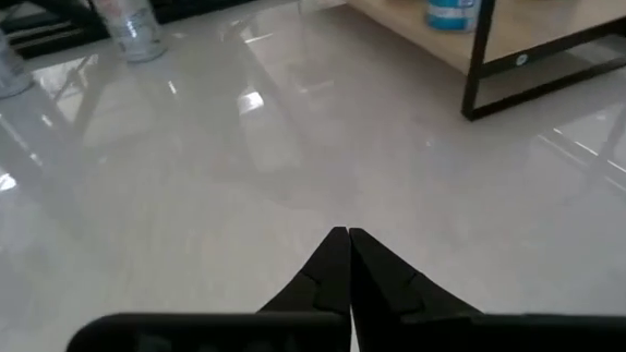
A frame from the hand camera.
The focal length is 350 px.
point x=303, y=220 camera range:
215 mm
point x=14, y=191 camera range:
278 mm
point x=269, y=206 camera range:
228 mm
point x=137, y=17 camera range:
406 mm
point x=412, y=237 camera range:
196 mm
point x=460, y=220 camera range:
199 mm
